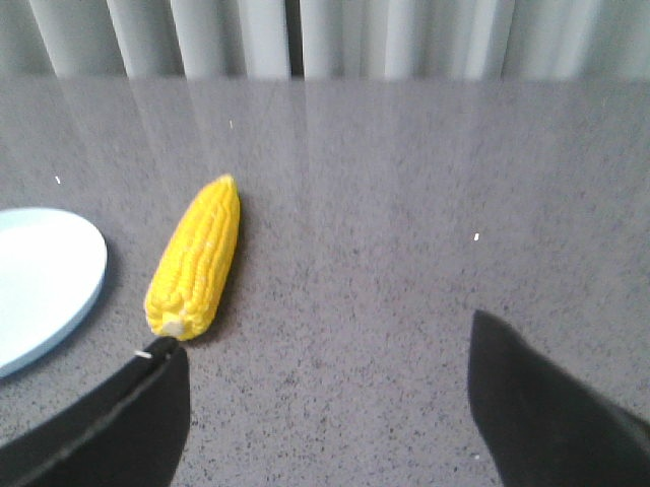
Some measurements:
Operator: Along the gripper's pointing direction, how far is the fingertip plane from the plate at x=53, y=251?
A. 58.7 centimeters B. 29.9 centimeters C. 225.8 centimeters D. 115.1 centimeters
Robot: B
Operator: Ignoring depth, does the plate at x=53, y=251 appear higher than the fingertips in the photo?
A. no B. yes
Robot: B
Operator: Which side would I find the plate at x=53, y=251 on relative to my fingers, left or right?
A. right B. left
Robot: B
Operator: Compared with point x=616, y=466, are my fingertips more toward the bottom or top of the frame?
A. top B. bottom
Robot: A
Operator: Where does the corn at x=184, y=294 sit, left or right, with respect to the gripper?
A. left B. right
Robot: A
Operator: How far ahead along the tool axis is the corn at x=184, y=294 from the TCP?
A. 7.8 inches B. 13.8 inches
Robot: A
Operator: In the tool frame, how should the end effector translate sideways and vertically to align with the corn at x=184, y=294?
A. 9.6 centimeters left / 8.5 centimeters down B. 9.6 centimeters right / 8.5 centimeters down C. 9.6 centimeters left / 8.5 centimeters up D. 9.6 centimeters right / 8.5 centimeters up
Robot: A
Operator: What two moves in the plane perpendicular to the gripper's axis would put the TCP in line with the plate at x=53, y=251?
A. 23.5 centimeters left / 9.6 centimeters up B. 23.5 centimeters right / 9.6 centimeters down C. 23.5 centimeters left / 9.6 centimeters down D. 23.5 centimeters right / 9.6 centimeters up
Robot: C
